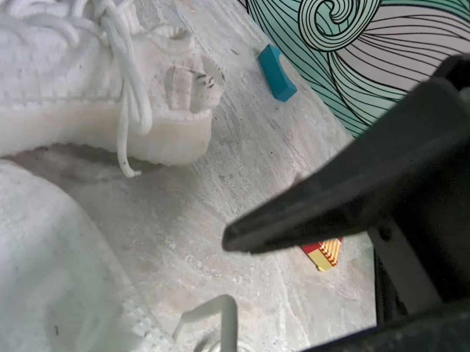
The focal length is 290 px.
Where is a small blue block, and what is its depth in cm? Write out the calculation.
Position in the image: (282, 86)
Edges: (266, 47), (288, 99)
Size in the image = √((288 - 266)² + (99 - 47)²) = 56 px
Actual size ≈ 8.2 cm
Depth = focal length · actual size / size in the image = 290 · 8.2 / 56 = 42.5 cm
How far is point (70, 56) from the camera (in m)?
0.145
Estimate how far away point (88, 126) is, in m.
0.164
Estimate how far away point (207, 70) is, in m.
0.202
